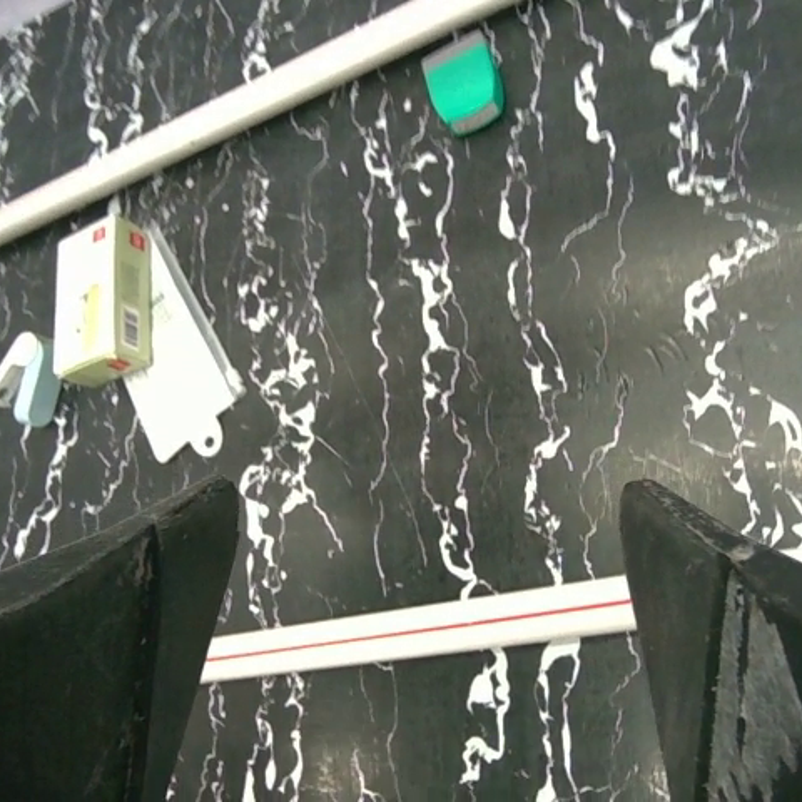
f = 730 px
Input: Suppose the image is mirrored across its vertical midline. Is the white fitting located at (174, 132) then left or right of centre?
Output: right
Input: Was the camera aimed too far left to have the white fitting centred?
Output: no
